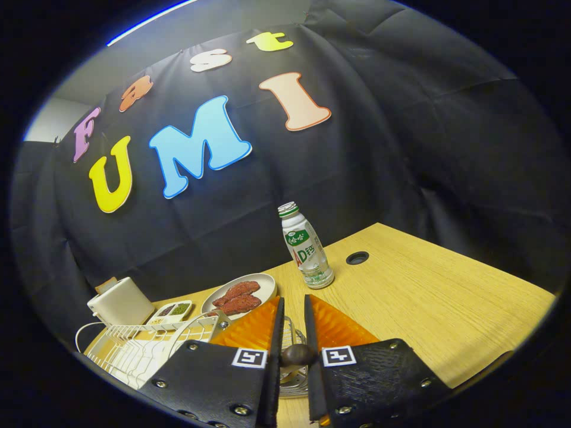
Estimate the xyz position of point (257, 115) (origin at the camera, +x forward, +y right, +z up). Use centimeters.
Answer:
(56.5, -9.7, 37.7)

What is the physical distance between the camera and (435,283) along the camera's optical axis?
0.215 metres

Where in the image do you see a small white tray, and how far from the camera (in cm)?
[173,311], 44.1 cm

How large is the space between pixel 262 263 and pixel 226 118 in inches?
22.49

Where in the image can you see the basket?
(294, 383)

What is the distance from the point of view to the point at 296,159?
581mm

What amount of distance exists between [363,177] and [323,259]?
39.0cm

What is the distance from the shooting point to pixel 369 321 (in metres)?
0.214

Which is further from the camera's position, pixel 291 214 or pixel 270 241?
pixel 270 241

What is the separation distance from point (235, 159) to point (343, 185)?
356 millimetres

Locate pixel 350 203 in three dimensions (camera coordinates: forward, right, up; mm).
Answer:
(603, 207, 40)

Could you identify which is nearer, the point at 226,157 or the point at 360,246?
the point at 360,246

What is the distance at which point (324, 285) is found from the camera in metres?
0.346

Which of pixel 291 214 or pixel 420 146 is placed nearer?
pixel 291 214

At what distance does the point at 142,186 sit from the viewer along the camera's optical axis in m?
0.584

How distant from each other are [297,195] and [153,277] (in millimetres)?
651

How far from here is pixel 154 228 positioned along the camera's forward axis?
59.5cm

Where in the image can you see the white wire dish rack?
[134, 351]

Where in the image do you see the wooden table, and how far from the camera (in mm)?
(444, 297), 177 mm

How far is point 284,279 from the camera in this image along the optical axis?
0.456 metres

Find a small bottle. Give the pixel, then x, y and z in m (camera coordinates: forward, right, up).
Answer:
(306,246), at (0.331, 0.036, -0.064)

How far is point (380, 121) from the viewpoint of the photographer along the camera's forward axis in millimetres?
555

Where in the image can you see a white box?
(119, 304)
